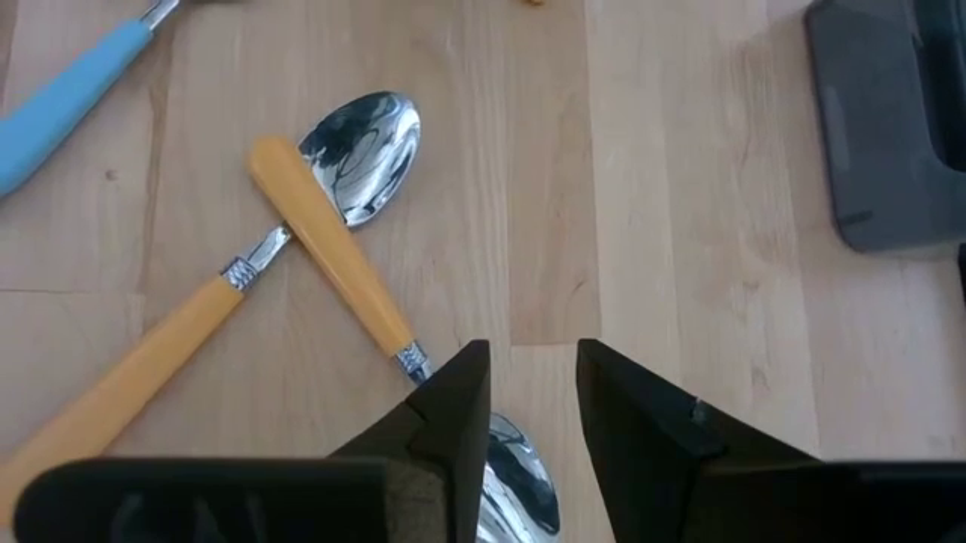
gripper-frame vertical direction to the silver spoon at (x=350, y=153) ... Up.
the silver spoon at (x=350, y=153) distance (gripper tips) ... 12 cm.
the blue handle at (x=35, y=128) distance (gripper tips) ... 18 cm.
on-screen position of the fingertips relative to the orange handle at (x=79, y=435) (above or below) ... Above.
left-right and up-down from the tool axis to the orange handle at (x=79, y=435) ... 14 cm to the left, 5 cm down.
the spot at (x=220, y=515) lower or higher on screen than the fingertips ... Lower.
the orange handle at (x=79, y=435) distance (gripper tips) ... 15 cm.
